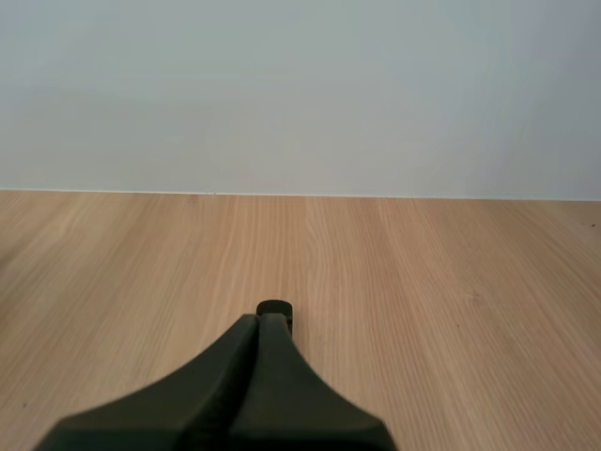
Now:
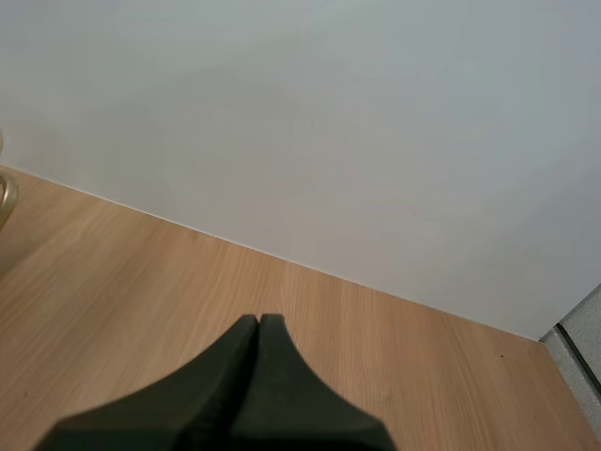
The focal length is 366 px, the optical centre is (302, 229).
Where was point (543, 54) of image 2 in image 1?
out of view
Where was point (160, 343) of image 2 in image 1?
[179, 310]
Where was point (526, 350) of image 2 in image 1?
out of view
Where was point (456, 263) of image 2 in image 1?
[503, 131]
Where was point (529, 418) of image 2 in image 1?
out of view
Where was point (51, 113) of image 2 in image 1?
out of view
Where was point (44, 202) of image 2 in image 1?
[19, 210]
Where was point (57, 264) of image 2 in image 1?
[43, 262]
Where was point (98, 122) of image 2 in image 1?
[43, 98]
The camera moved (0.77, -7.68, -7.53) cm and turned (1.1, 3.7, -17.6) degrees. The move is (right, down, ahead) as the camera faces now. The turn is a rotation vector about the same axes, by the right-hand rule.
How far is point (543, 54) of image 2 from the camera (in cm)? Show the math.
Match in image 1: out of view, so can't triangulate
Estimated depth: about 33.9 cm
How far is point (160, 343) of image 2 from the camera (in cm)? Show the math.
Match in image 1: (179, 310)
Lens distortion: small
Corrected for the turn = (179, 310) rotated by (-1.1, -3.7, 17.6) degrees = (131, 274)
Parallax in y = 274 - 343 = -69 px
Pixels from centre = 274 - 229 = 45 px
Depth = (focal length * move down - pixels from centre * move ahead) / parallax = (366 * (-7.68) - 45 * (-7.53)) / (-69) = (-2810.88 - (-338.85)) / (-69) = -2472.03 / (-69) = 35.8 cm
